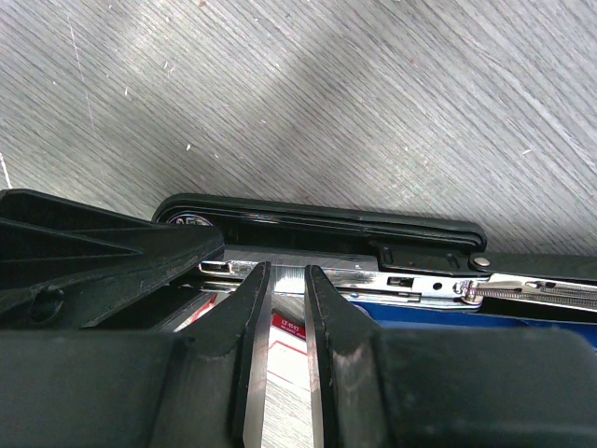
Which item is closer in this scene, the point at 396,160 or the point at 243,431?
the point at 243,431

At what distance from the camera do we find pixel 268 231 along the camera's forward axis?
0.17 m

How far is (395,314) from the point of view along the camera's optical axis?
167mm

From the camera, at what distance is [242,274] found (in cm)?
15.9

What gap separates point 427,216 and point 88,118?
16.1 centimetres

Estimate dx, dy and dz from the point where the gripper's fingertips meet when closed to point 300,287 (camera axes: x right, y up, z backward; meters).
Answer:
(0.005, -0.008, -0.009)

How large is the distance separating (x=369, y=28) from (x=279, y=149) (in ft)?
0.19

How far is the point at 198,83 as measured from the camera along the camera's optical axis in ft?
0.50

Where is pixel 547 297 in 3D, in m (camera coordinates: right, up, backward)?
(0.106, -0.029, -0.151)

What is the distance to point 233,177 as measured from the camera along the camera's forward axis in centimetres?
17.0

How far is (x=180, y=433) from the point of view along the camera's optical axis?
0.131ft

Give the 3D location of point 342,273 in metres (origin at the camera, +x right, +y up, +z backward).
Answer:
(0.020, -0.019, -0.150)

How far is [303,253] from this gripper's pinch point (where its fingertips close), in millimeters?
14

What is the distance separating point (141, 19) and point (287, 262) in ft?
0.38

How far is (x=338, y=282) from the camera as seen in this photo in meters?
0.15

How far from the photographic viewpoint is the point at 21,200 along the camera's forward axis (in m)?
0.13

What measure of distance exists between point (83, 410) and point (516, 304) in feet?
0.55

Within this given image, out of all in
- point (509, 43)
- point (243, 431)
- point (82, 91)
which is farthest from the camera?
point (82, 91)

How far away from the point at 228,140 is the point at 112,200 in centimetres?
7.0

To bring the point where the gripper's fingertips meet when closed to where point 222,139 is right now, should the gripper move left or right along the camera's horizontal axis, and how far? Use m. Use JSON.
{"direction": "left", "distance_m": 0.029}

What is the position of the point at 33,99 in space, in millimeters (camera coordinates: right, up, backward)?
(-118, 58, -164)

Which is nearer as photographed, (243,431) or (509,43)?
(243,431)

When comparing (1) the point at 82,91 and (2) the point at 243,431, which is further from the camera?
(1) the point at 82,91

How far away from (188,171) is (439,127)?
0.11 meters

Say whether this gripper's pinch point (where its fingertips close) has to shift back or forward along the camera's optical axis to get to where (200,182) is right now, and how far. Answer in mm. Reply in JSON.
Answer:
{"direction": "forward", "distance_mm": 24}

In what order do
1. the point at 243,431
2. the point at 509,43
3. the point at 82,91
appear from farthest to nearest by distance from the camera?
the point at 82,91 > the point at 509,43 > the point at 243,431

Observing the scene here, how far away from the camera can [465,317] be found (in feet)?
0.52
